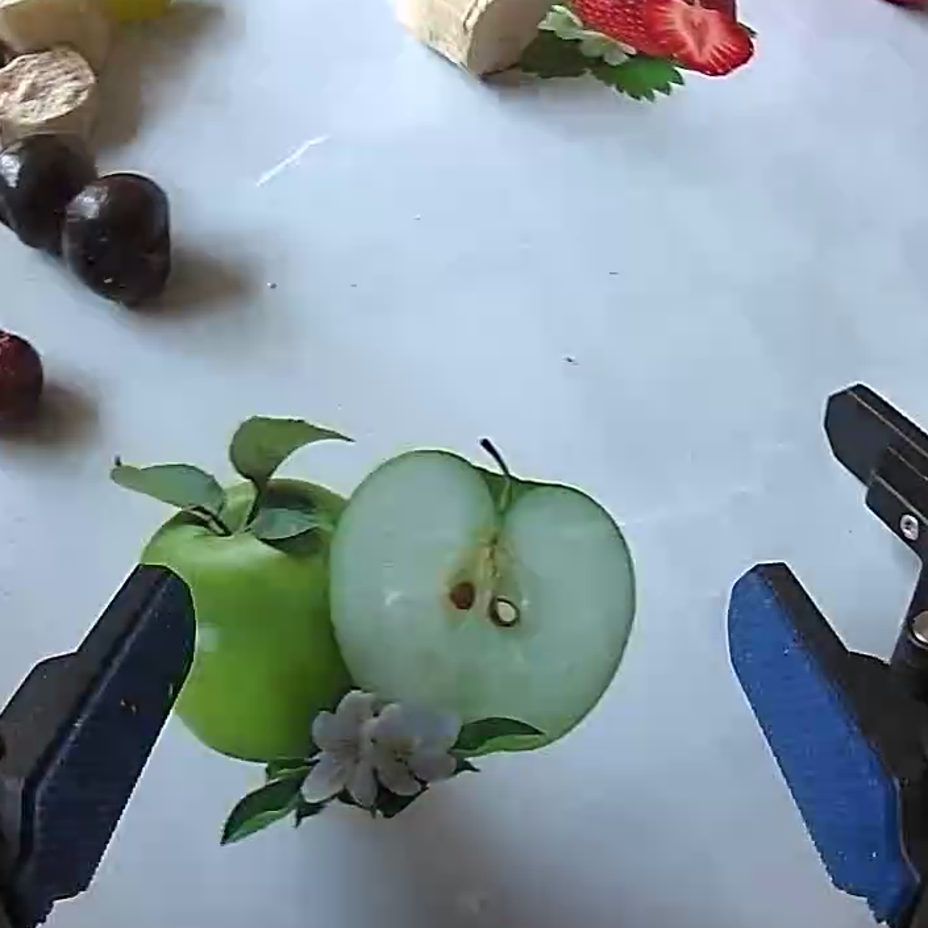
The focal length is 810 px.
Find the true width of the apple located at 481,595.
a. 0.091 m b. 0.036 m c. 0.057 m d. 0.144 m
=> c. 0.057 m
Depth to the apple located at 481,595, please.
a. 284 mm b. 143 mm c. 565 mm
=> b. 143 mm
